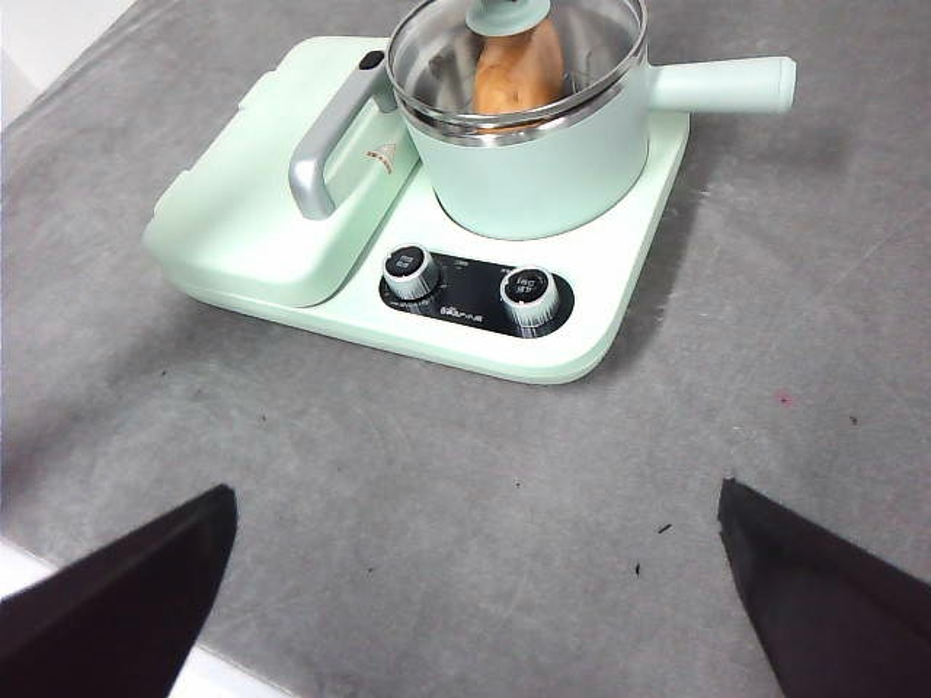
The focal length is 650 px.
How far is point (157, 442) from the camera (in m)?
0.486
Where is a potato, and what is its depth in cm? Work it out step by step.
Pixel: (512, 70)
Edge pixels: (475, 81), (563, 57)
Span in pixels = sqrt((563 - 475)^2 + (81 - 57)^2) = 91 px
True span: about 5.9 cm
Depth = focal length * true span / span in pixels = 650 * 5.9 / 91 = 42.1 cm
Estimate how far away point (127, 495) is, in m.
0.467
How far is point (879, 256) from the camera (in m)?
0.426
